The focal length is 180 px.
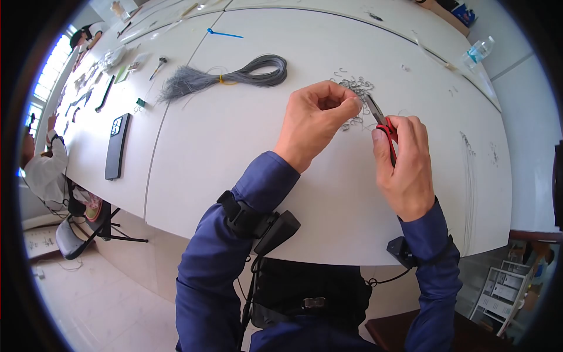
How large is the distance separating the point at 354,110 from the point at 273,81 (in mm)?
177

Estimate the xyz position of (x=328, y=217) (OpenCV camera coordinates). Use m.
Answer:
(0.052, 0.048, 0.258)

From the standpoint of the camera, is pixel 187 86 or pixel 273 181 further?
pixel 187 86

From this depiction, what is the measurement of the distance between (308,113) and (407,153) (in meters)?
0.120

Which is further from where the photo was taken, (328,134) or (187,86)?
(187,86)

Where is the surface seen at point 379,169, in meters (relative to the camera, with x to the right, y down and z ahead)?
(0.102, -0.019, 0.196)

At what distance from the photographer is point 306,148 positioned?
188 millimetres

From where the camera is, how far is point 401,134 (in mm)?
176

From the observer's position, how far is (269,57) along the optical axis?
0.940ft

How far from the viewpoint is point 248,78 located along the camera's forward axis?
27.5 cm

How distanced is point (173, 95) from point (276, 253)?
367mm

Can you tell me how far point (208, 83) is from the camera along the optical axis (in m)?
0.271

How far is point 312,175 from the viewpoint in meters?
0.261

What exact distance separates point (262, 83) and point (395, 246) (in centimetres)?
35.6

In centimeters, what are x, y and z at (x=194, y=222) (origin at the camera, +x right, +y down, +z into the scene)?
(-16.8, 6.4, 26.8)

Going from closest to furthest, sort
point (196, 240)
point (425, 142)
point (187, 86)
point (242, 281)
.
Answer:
point (425, 142), point (196, 240), point (187, 86), point (242, 281)

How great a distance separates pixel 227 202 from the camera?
0.206 metres

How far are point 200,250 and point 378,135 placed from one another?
0.263 meters

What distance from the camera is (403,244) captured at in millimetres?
231

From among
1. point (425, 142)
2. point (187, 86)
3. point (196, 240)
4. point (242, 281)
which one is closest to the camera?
point (425, 142)

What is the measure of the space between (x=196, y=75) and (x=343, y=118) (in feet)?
1.038

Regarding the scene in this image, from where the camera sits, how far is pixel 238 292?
0.597m

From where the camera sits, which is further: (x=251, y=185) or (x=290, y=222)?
(x=290, y=222)
